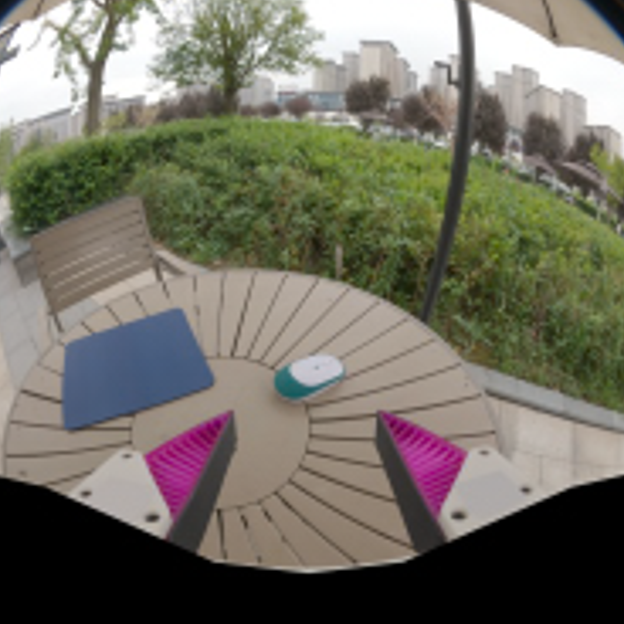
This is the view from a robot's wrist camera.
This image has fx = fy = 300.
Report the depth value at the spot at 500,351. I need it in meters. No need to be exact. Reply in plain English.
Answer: I'd say 1.43 m.
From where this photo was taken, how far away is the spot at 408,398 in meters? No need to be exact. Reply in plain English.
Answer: 0.40 m, roughly.
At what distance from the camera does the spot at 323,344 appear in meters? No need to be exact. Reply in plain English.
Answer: Its depth is about 0.48 m.
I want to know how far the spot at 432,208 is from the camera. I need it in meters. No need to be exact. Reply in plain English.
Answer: I'd say 1.44 m.
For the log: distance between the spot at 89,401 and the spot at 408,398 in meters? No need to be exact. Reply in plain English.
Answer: They're about 0.47 m apart.
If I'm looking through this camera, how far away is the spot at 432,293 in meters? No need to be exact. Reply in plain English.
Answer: Depth: 0.93 m.
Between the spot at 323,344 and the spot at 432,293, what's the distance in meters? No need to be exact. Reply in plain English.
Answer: That's roughly 0.60 m.
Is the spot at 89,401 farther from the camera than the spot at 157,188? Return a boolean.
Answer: False
